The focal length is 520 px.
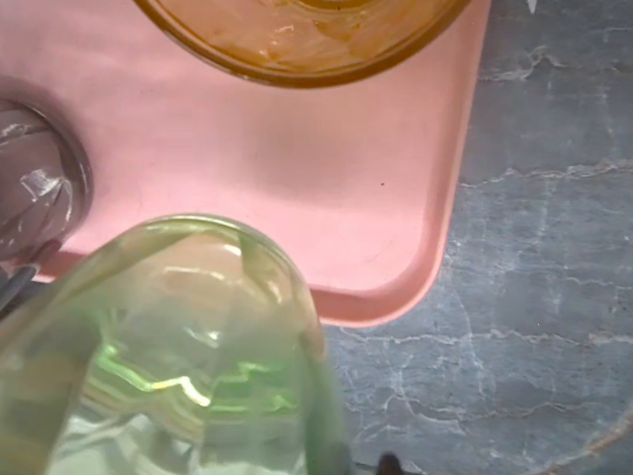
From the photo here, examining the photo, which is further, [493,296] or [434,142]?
[493,296]

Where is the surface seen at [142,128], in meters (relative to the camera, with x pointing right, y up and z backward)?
(-0.067, 0.041, -0.208)

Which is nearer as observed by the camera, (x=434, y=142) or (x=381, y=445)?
(x=434, y=142)

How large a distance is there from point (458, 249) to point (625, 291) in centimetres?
7.2

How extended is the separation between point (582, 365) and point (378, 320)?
94 millimetres

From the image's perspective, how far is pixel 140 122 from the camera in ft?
0.68

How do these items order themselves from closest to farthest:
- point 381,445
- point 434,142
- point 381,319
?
point 434,142 → point 381,319 → point 381,445

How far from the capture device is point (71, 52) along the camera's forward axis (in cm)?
20.0

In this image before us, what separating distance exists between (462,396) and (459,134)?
0.12 metres

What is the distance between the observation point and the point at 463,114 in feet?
0.59

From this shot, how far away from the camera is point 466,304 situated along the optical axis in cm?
22.2

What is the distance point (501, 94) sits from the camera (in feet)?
0.61

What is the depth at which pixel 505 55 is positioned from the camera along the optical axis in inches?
7.16

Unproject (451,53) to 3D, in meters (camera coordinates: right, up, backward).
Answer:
(0.049, 0.062, -0.180)

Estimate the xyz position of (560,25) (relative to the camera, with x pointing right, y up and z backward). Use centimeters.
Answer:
(8.8, 7.1, -17.5)

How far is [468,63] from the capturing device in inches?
6.90

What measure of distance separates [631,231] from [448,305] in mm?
79

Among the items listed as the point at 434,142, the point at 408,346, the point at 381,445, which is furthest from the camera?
the point at 381,445

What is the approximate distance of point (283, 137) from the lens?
0.20 metres

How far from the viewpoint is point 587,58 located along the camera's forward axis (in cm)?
17.8

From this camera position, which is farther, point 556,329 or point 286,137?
point 556,329

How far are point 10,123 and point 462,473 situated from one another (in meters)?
0.24
